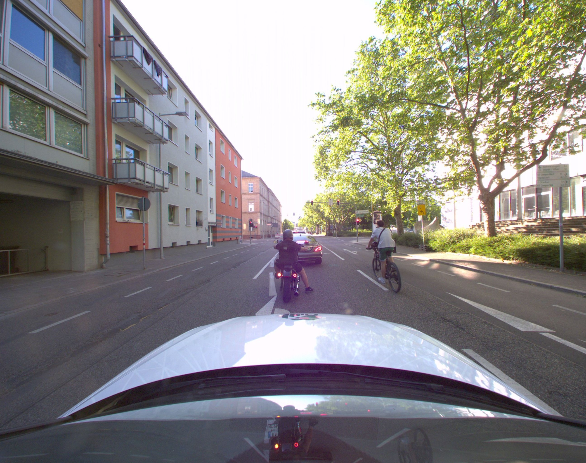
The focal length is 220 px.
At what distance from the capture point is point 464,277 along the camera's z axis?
7.18 m

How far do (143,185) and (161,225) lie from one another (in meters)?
3.33

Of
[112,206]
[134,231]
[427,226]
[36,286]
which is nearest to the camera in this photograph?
[36,286]

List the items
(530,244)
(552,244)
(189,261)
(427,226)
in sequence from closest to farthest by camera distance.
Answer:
1. (552,244)
2. (530,244)
3. (189,261)
4. (427,226)

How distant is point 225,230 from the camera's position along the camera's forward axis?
24.7 m

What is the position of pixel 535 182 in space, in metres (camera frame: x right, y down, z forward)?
(7.83, -1.56, 7.22)

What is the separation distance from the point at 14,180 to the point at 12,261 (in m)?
3.88

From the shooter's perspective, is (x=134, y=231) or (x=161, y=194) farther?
(x=161, y=194)

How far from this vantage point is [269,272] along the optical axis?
8.35 meters

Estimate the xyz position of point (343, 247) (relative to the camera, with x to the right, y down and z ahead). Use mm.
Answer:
(4200, 1595, 20051)

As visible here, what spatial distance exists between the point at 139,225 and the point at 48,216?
3222 mm

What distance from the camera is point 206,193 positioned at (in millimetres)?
20115

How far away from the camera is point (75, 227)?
890 cm

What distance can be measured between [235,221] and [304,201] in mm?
48654

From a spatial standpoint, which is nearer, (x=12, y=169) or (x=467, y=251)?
(x=12, y=169)

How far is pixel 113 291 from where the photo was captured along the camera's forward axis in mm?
6406

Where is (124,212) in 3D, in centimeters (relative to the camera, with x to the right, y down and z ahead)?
(-873, -89, 1106)

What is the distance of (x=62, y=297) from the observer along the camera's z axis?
581cm

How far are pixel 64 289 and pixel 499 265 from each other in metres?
15.2

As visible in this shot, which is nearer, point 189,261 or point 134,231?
point 134,231

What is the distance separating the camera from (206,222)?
1978 cm

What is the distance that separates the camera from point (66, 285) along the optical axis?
6.85 m

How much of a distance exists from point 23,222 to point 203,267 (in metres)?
7.30
